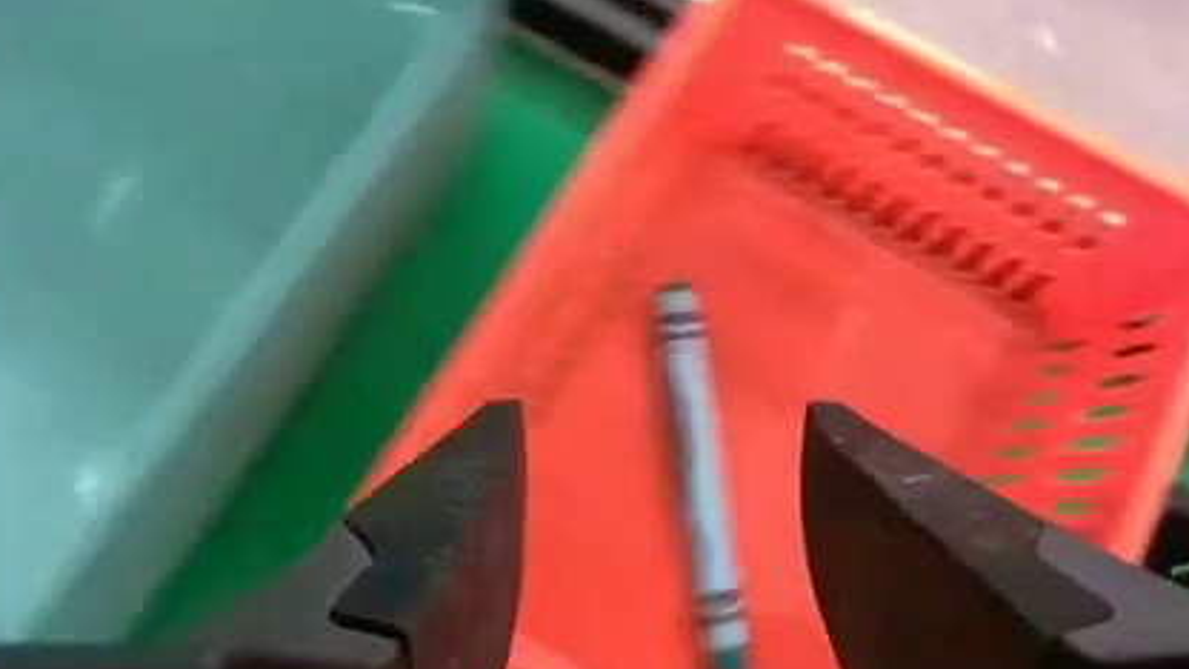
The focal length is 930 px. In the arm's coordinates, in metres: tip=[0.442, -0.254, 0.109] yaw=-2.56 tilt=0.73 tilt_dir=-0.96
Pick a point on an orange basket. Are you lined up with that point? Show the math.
Orange basket: at (1030, 361)
Spot straight below the gripper: (653, 542)
Gap right in the image ≈ 0.088 m
Gap up in the image ≈ 0.041 m
Image right, in the arm's axes = (cos(yaw), sin(yaw)) = (cos(-2.56), sin(-2.56)) = (-0.836, -0.549)
Image up, in the arm's axes = (-sin(yaw), cos(yaw)) = (0.549, -0.836)
Move = gap right · image right + gap up · image up = 0.088 · (-0.836, -0.549) + 0.041 · (0.549, -0.836) = (-0.051, -0.083) m
Target = tip + move = (0.442, -0.254) + (-0.051, -0.083) = (0.391, -0.337) m
Length of the move = √((-0.051)² + (-0.083)²) = 0.097 m
Lined up (within 0.02 m)? 0.097 ≥ 0.02, so no
